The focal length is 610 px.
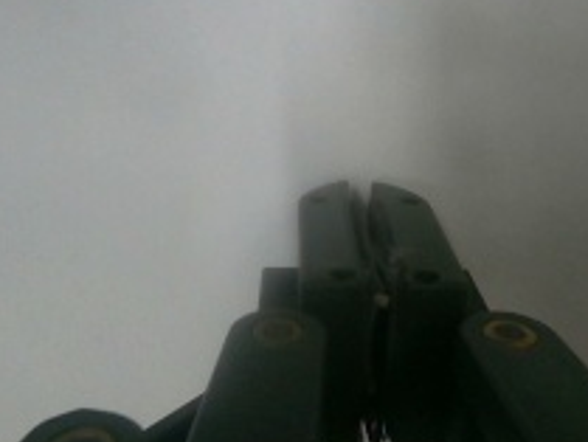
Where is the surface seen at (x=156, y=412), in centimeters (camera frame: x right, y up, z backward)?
(-2.5, -3.5, -11.3)

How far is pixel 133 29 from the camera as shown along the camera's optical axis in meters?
0.106

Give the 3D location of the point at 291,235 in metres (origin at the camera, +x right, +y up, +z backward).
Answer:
(0.000, -0.002, -0.110)

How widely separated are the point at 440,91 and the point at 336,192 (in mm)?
29

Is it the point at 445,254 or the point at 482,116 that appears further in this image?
the point at 482,116

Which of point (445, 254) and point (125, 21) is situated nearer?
point (445, 254)

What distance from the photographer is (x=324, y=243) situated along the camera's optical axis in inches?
3.05

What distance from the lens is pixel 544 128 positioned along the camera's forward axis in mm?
108

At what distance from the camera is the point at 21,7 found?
0.106 metres

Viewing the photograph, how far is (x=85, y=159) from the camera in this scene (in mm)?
108

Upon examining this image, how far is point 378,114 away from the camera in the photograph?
0.107 m

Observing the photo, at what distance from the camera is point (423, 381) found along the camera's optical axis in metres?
0.069

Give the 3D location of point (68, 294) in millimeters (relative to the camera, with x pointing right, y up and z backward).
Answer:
(-41, -13, -111)

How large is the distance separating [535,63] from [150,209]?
73 mm

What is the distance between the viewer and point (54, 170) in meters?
0.109

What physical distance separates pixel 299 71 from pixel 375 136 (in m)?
0.018

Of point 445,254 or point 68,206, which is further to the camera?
point 68,206

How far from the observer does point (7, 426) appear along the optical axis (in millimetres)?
113

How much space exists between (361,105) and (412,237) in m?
0.038

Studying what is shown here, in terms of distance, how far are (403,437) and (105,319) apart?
0.062 meters

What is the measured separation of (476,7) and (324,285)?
65 millimetres
